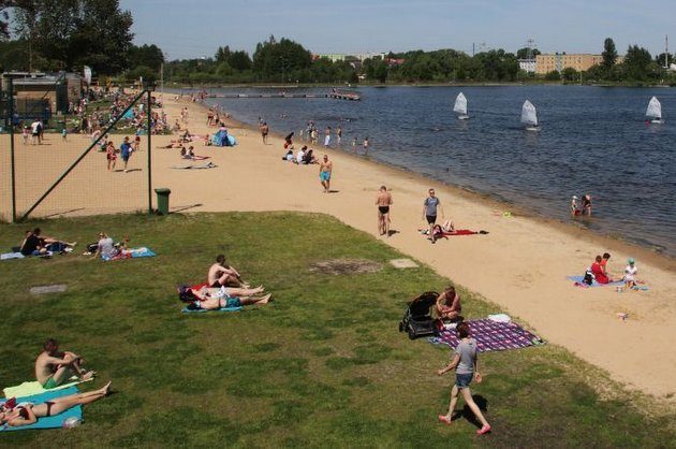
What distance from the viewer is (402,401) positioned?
35.4 ft

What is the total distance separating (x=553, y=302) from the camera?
53.1 feet

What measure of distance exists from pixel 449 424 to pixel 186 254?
35.5ft

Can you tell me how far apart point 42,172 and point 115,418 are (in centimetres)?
2631

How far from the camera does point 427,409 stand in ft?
34.5

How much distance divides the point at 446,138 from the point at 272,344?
55.7 meters

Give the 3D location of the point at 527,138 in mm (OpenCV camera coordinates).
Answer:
(17977, -8199, 68125)

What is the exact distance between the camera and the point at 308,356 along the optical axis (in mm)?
12430

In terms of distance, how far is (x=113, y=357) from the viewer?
40.5 feet

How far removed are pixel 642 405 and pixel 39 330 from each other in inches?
418

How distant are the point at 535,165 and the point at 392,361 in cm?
3769

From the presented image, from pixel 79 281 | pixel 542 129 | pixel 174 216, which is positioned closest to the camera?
pixel 79 281

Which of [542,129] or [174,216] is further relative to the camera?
[542,129]

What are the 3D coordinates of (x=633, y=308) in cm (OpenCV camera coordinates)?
(655, 186, 1589)

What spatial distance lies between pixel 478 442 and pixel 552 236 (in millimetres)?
15505

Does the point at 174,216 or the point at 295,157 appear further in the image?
the point at 295,157

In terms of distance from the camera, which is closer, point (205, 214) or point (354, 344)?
point (354, 344)

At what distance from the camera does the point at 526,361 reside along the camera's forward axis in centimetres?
1232

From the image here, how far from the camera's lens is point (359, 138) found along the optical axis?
211ft

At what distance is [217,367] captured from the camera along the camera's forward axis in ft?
39.0

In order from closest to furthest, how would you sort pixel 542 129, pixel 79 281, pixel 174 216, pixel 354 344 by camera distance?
pixel 354 344, pixel 79 281, pixel 174 216, pixel 542 129

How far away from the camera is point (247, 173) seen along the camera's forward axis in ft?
116

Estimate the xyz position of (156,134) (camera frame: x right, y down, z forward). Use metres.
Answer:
(-13.23, -6.51, 52.19)
